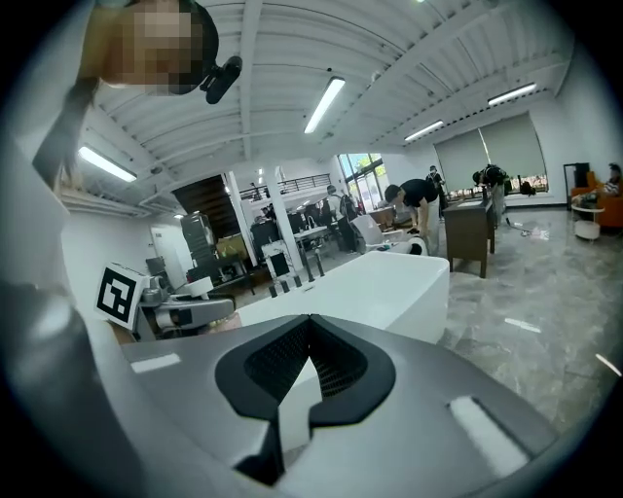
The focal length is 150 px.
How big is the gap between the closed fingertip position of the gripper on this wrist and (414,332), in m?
0.760

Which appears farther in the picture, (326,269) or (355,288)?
(326,269)

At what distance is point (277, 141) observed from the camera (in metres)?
2.723

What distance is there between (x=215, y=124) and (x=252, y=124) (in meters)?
0.604

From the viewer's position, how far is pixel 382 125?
9.404 feet

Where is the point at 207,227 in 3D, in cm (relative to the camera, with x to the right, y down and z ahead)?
(-242.1, -41.4, 301.4)

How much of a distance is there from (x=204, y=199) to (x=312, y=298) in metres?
3.860

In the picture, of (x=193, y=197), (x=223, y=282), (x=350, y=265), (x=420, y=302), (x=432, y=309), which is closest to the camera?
(x=420, y=302)

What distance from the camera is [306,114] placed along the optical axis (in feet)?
6.783

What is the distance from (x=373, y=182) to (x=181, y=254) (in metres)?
7.251

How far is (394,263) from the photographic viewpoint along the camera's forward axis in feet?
3.145

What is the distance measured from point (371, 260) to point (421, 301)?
619mm

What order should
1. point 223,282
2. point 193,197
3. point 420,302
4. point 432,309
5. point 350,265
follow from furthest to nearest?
point 193,197 → point 223,282 → point 350,265 → point 432,309 → point 420,302

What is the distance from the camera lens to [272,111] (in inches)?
70.28

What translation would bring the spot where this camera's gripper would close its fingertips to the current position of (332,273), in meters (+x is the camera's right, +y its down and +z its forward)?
(0.168, 0.175, 1.037)

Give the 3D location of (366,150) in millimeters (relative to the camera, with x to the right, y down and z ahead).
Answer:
(1630, -2833, 3832)

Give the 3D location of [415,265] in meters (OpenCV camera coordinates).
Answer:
(0.658, 0.129, 0.827)

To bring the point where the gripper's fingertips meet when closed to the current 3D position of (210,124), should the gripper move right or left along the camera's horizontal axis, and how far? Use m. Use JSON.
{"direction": "left", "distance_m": 1.481}

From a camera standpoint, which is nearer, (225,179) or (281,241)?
(281,241)

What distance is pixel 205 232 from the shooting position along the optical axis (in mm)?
2852

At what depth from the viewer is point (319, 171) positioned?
16.830 ft

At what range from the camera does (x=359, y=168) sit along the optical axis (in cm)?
478.9

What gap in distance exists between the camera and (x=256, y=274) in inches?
118.54

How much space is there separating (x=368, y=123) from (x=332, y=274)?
358.9 centimetres

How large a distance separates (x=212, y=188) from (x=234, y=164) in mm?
1007

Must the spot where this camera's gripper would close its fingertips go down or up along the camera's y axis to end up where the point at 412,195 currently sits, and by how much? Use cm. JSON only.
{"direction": "up", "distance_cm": 66.7}

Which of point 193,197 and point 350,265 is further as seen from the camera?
point 193,197
